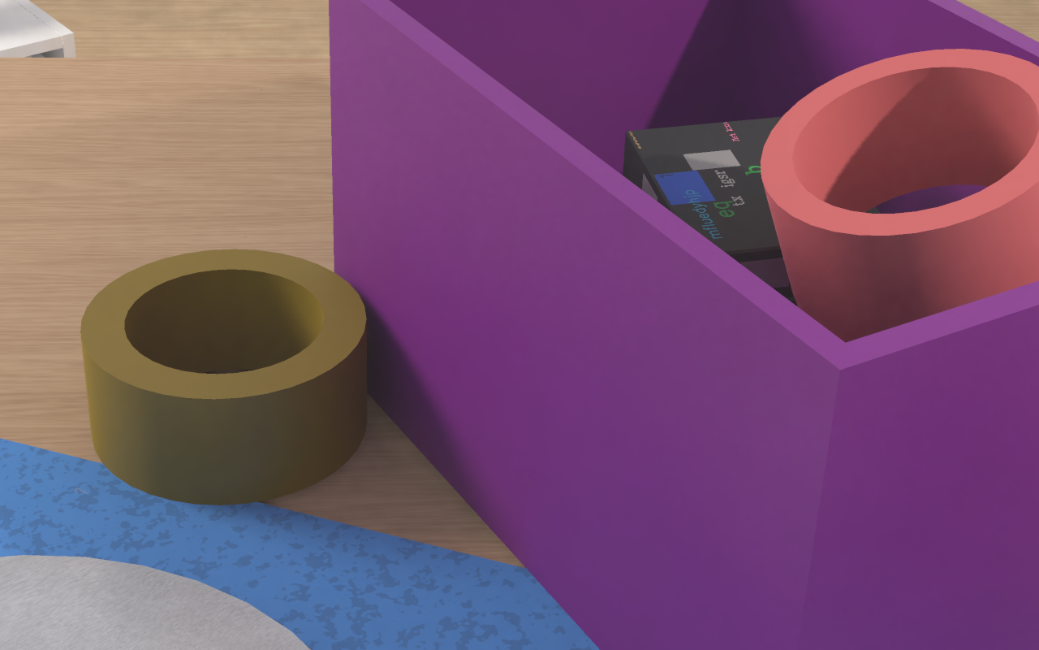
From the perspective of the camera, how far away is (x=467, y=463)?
0.686 meters

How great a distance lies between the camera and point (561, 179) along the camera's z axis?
57.2 centimetres

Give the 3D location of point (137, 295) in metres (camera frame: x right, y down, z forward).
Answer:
(-0.150, -0.012, 0.722)

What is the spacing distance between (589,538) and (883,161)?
0.528ft

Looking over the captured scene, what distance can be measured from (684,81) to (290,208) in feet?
0.697

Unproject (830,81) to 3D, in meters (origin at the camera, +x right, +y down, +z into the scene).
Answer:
(0.103, -0.080, 0.609)

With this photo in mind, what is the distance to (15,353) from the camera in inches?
30.47

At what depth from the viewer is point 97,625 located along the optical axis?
611mm

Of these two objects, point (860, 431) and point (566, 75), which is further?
point (566, 75)

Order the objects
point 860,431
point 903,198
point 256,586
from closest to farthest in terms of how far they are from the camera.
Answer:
point 860,431 → point 256,586 → point 903,198

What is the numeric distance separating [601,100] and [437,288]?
0.473 ft

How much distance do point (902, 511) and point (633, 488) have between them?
9.7 centimetres

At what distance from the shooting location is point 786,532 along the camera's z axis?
51.1 cm

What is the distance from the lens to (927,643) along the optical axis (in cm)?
55.5

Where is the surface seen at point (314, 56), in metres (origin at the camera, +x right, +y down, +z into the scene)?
(-0.289, -0.378, 2.595)

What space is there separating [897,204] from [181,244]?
0.332 m

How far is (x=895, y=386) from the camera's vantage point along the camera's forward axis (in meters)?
0.486

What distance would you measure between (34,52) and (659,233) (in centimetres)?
110.7

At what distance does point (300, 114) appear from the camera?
0.977 meters

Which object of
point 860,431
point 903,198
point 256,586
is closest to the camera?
point 860,431

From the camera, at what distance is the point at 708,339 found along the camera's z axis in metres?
0.521

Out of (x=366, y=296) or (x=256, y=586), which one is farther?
(x=366, y=296)

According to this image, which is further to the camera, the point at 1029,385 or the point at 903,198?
the point at 903,198
